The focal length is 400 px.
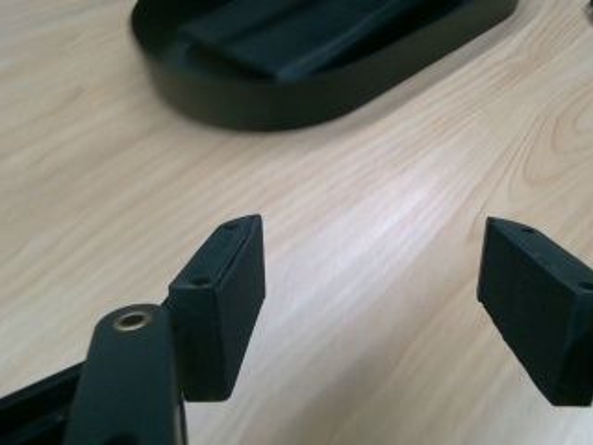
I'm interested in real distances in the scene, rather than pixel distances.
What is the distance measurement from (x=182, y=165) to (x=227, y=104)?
37mm

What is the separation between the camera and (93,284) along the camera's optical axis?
0.163 m

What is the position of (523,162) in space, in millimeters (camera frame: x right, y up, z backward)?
(111, 30, -187)

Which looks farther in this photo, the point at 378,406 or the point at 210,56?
the point at 210,56

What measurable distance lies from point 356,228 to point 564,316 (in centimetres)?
10.8

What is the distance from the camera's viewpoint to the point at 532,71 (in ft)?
0.758

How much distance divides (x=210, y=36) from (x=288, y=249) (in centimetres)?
14.5

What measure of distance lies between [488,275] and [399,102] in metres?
0.152

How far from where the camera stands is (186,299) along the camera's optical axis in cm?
7.0

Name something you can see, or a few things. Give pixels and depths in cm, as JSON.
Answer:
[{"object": "black oval tray", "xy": [312, 102], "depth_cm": 19.9}]

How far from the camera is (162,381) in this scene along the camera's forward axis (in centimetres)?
5.5

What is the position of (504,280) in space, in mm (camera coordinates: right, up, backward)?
(46, -13, -84)

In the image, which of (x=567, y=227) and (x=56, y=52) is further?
(x=56, y=52)

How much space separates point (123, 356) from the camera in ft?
0.199

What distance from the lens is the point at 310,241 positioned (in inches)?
6.61

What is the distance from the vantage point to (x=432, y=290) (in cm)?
15.0

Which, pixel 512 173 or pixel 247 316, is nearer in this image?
pixel 247 316

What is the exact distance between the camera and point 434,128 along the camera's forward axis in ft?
0.673
